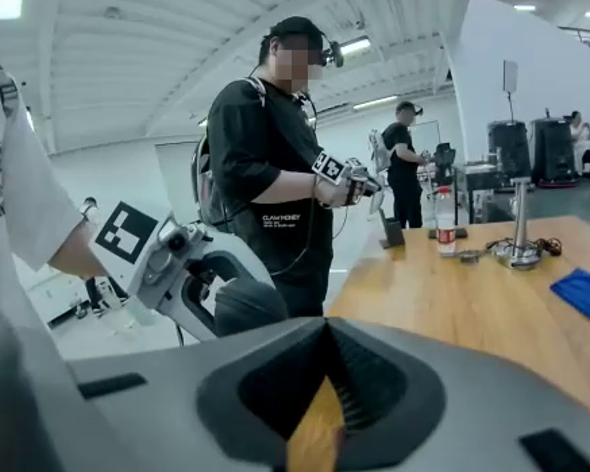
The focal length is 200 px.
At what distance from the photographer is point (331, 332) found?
10.0 centimetres

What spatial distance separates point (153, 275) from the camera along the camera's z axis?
19.0 cm

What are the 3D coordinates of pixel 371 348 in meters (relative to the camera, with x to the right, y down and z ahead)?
(0.029, 0.045, 0.072)

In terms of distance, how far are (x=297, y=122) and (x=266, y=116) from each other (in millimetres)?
106

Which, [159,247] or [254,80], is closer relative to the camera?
[159,247]

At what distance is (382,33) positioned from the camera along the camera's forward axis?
189.3 centimetres

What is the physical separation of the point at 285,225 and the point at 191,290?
1.418ft

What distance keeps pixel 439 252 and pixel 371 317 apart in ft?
1.191

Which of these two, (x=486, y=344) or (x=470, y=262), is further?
(x=470, y=262)

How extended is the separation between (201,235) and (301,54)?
0.643 m

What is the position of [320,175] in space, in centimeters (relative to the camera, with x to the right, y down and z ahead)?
(6.9, -16.6, 54.3)

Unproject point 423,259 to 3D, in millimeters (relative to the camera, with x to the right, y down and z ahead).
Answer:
(423, 86, 598)

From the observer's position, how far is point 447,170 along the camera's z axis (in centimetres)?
307.8

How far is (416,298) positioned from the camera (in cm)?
45.1

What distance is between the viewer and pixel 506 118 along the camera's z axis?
5.416 feet

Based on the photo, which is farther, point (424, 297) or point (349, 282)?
point (349, 282)

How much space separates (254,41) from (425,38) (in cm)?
266.1

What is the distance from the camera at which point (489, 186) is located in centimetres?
117.9

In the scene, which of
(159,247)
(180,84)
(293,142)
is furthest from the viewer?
(180,84)

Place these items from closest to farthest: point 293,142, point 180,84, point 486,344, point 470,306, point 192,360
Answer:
point 192,360 → point 486,344 → point 470,306 → point 293,142 → point 180,84

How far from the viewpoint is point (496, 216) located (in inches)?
59.48

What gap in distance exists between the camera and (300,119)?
23.40 inches

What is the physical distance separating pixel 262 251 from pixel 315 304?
28.6 centimetres
